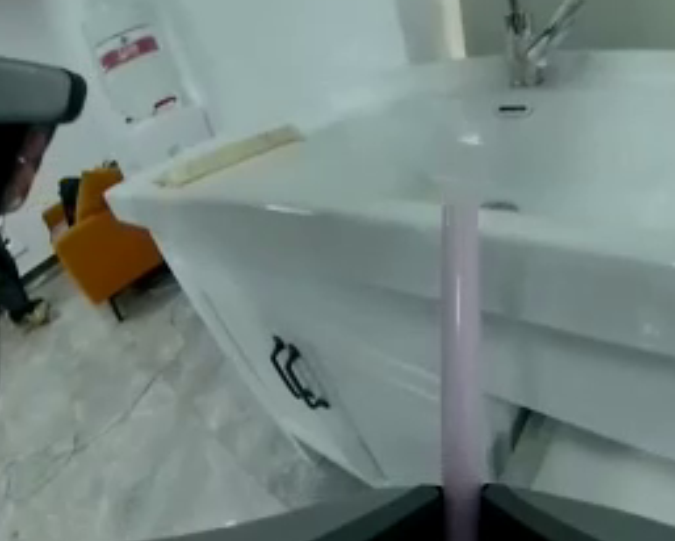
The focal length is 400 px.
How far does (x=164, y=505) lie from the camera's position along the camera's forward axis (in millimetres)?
1033

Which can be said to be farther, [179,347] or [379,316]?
[179,347]

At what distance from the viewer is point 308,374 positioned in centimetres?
52.6

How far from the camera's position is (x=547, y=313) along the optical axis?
16.4 cm

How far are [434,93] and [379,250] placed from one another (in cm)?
50.6

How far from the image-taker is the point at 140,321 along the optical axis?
2.05 metres

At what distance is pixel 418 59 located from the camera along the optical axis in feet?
2.33

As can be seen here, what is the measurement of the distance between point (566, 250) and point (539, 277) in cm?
1.9

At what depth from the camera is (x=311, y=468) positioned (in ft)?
3.24

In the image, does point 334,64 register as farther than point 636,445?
Yes

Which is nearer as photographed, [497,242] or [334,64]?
[497,242]

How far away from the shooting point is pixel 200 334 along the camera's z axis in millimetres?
1736

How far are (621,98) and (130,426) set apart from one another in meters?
1.66

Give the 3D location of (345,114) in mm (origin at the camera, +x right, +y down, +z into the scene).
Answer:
(5, -280, 708)

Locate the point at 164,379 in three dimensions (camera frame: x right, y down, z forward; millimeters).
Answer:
(-689, 408, 1560)

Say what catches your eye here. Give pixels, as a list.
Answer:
- thin pink stick (458, 345)

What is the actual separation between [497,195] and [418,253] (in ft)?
1.26

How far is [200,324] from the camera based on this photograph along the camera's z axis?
5.934 feet
